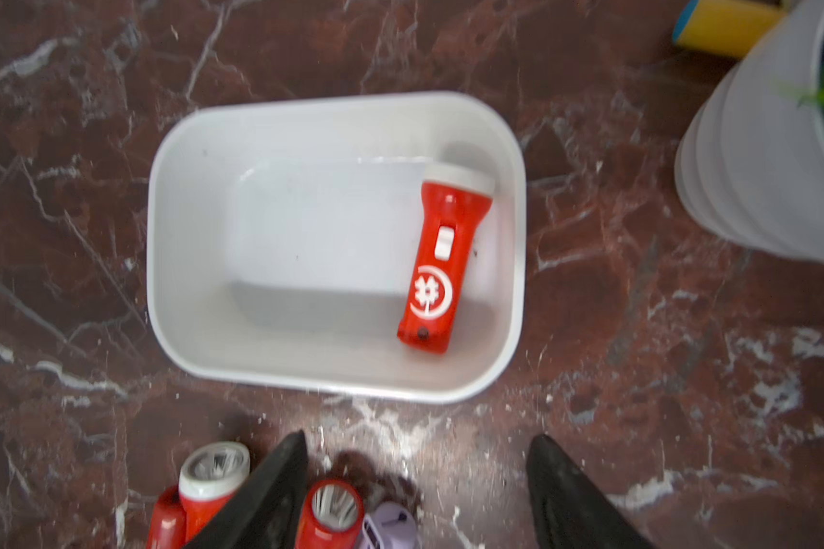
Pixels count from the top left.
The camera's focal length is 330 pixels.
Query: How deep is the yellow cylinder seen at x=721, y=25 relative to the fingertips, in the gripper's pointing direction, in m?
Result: 0.171 metres in the pointing direction.
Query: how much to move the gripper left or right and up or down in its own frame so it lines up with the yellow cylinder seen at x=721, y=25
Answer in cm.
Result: Move the gripper 18.1 centimetres to the right and 12.0 centimetres up.
